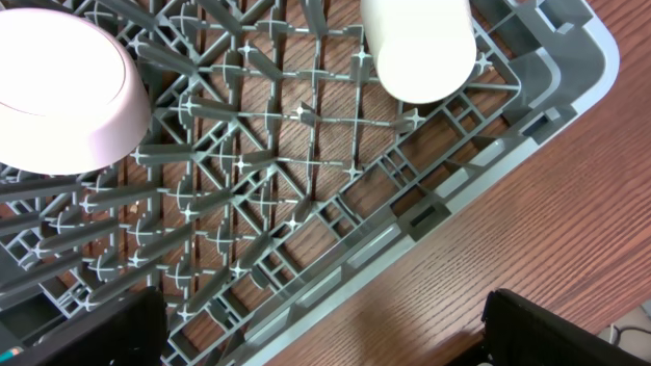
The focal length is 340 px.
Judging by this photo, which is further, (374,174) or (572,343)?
(374,174)

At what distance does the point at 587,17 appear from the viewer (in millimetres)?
193

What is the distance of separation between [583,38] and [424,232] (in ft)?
0.487

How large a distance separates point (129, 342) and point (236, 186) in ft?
0.776

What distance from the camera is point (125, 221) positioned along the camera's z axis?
12.99 inches

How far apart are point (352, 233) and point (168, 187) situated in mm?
179

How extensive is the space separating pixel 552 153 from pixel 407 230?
18.0cm

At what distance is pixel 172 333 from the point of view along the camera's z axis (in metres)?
0.331

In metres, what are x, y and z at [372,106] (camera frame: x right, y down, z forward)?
(0.043, -0.069, 0.304)

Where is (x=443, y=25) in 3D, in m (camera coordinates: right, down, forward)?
(0.066, -0.088, 0.187)

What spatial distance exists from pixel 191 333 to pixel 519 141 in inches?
13.39

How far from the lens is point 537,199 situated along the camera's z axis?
12.13 inches

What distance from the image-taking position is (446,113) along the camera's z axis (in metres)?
0.288

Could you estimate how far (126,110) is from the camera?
0.788ft

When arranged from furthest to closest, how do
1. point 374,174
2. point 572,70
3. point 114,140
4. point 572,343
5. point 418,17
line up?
point 374,174
point 114,140
point 572,70
point 418,17
point 572,343

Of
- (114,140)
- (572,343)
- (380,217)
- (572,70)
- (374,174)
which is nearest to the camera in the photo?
(572,343)

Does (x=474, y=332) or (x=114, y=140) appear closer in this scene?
(x=114, y=140)

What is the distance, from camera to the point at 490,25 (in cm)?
27.7

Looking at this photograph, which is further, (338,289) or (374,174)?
(374,174)

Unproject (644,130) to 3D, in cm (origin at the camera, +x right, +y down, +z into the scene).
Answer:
(28.2, -4.6, 29.5)

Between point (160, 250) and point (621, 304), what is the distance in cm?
41.4

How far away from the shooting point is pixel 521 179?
307 mm

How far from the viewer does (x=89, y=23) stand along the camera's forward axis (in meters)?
0.241
